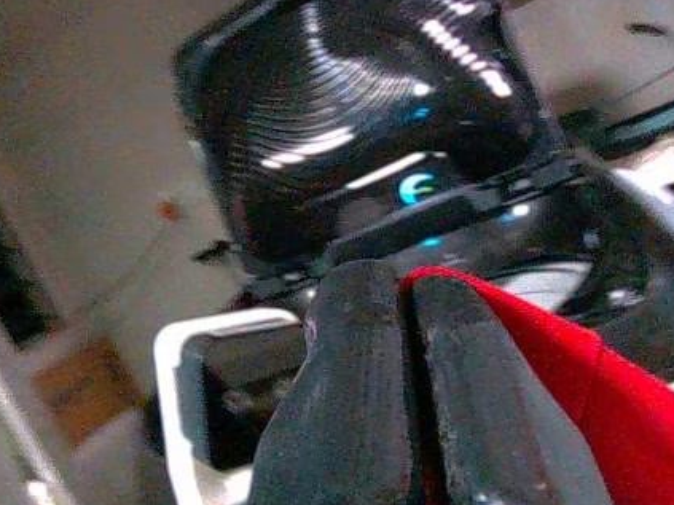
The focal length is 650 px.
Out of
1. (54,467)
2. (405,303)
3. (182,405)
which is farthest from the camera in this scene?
(54,467)

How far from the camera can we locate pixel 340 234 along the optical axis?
1009 millimetres

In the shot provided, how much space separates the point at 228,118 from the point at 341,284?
3.224 ft

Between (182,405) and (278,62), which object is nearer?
(182,405)

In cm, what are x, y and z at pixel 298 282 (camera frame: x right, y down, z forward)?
(-6.3, 4.9, 106.6)

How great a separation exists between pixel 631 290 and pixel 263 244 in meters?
0.618

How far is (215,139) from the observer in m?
1.048

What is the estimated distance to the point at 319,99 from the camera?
37.84 inches

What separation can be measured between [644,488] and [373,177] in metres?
0.881

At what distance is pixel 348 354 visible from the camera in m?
0.071

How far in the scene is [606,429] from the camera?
97 millimetres

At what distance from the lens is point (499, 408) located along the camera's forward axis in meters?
0.064

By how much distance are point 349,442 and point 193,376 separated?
0.444 feet

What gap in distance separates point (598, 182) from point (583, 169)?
0.026m

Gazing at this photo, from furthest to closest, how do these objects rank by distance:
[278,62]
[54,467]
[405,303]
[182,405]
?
1. [278,62]
2. [54,467]
3. [182,405]
4. [405,303]

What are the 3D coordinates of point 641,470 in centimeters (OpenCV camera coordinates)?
(4.5, 3.2, 9.6)

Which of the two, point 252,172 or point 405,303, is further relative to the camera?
point 252,172

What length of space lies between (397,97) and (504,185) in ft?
0.651

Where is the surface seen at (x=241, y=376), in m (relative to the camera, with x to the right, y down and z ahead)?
(-0.028, 0.037, 0.192)

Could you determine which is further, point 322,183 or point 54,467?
point 322,183

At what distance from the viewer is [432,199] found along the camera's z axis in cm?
91.5

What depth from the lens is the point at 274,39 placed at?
979 mm

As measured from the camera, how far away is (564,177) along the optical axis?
840 mm
